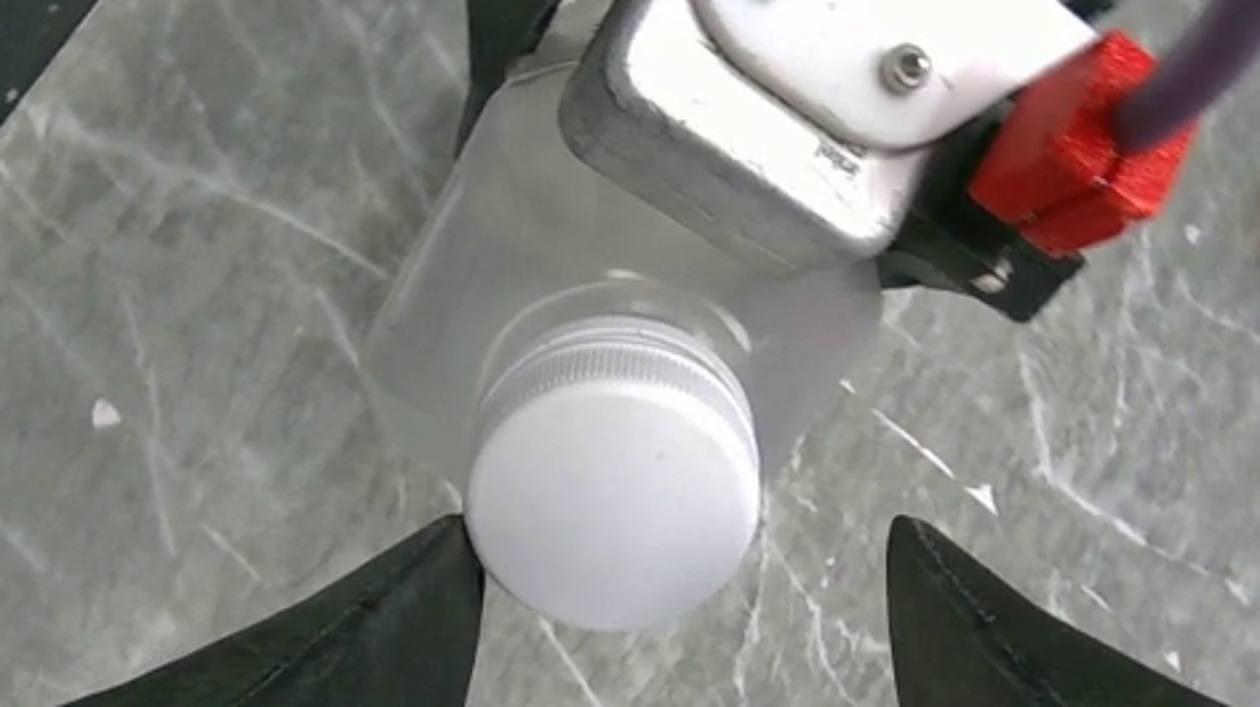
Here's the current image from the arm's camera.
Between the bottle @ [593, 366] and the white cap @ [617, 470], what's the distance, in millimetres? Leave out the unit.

14

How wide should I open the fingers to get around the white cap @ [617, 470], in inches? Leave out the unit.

1.5

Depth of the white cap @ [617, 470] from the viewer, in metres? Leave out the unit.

0.134

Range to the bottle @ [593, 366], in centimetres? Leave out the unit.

13.3

